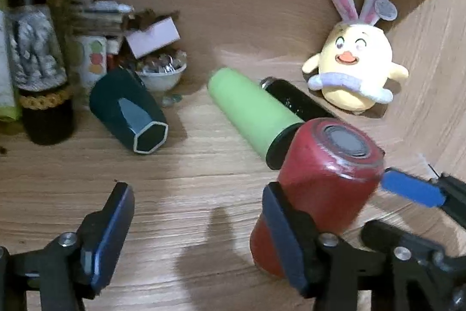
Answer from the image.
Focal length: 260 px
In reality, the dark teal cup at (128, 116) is 6.3 centimeters wide.
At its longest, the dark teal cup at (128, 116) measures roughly 10.7 centimeters.
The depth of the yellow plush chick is 41.0 centimeters.
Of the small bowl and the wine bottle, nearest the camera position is the wine bottle.
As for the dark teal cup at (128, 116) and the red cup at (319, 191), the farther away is the dark teal cup.
